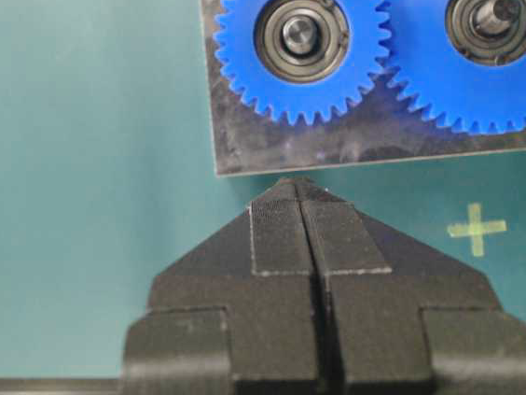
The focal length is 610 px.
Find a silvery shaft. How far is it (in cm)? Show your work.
Pixel: (299, 33)
Endpoints: (300, 16), (300, 54)
Apparent span = 54 - 16 = 38 px
Actual span: about 1.3 cm
Distance = focal length * actual span / apparent span = 610 * 1.3 / 38 = 20.9 cm
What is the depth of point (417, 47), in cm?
22.0
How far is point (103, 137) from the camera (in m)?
0.30
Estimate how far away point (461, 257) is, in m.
0.29
